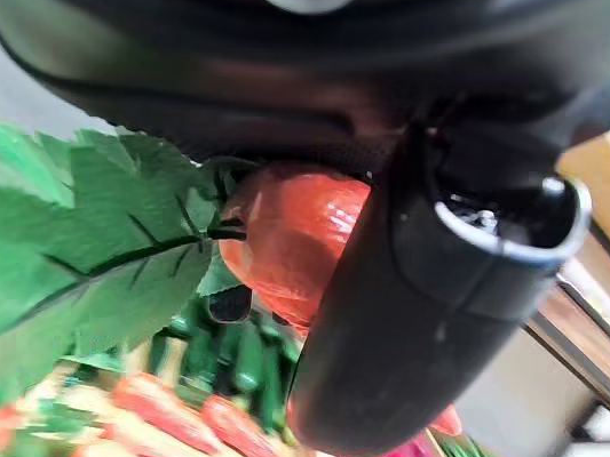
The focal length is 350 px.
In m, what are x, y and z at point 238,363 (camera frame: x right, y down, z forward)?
(-0.088, 0.182, 0.457)

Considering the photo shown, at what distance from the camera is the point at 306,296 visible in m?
0.09

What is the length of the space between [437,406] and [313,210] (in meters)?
0.05

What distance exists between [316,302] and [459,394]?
3.8cm

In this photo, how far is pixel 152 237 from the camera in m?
0.09

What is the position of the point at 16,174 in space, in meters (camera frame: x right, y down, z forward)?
(-0.062, -0.012, 0.080)

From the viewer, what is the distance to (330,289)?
67 millimetres

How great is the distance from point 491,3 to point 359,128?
27 millimetres

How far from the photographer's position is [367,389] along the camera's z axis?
6.2cm

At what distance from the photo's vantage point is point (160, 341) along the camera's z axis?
1.492 feet

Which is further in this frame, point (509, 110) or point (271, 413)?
point (271, 413)

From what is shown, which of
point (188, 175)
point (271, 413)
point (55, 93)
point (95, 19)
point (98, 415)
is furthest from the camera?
point (271, 413)

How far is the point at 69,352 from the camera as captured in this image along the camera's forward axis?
85 mm

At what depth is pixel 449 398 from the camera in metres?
0.06

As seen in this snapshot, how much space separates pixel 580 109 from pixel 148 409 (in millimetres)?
399

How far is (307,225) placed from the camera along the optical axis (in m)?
0.08

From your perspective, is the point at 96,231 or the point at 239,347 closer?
the point at 96,231
